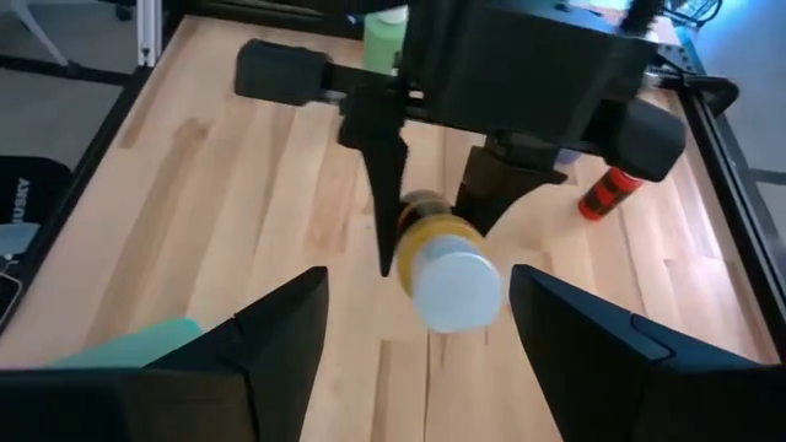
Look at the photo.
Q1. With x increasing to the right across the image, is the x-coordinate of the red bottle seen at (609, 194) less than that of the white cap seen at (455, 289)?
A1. no

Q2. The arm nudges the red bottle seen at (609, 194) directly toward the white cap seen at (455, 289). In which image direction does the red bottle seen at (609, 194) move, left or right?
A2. left

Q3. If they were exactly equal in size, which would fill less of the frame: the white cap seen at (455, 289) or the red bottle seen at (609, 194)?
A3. the red bottle

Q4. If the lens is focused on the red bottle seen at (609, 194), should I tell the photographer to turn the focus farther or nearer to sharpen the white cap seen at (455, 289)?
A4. nearer

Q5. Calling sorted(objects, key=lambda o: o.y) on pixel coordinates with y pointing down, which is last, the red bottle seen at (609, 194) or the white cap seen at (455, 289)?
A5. the white cap

